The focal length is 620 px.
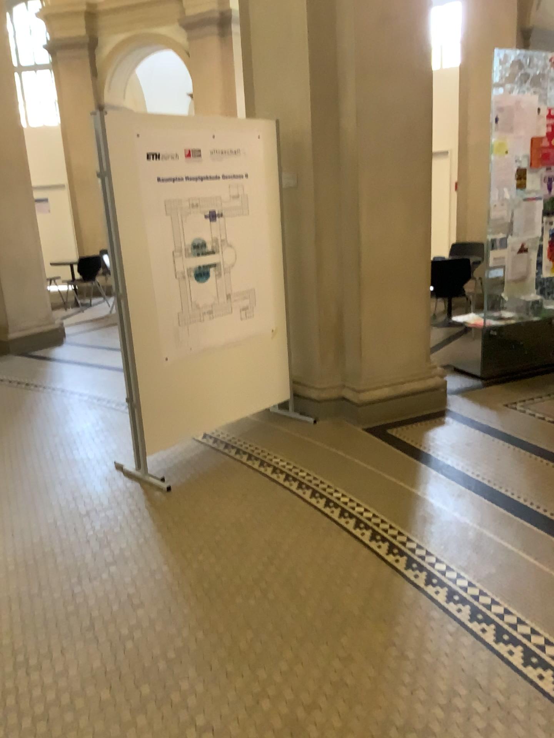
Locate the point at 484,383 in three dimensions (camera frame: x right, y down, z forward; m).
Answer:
(1.60, 0.13, 4.78)

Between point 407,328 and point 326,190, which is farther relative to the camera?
point 407,328

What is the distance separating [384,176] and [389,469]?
1.81 m

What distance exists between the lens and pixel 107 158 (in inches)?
120

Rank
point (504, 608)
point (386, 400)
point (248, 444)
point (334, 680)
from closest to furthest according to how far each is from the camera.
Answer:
point (334, 680) < point (504, 608) < point (248, 444) < point (386, 400)

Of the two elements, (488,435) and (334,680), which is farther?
(488,435)

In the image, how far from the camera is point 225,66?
479 cm

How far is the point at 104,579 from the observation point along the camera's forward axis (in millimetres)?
2559

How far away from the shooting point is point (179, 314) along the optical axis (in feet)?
11.3

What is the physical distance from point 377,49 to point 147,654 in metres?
3.40

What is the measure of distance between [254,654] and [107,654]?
0.51 m

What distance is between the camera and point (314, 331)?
4.16m

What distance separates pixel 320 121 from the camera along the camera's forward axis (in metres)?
3.82

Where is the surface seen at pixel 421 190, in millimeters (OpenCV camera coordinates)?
(933, -1152, 4023)

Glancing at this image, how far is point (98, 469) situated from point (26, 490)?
0.40m

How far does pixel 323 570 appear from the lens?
2529mm

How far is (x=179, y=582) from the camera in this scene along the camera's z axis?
251 cm

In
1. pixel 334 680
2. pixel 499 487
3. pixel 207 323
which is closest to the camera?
pixel 334 680

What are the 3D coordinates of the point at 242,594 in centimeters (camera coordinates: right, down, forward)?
(-14, 89, 241)

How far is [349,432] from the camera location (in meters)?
3.99

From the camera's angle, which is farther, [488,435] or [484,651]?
[488,435]

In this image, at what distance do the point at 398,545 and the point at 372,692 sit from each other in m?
0.83

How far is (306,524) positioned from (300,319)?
1.68m
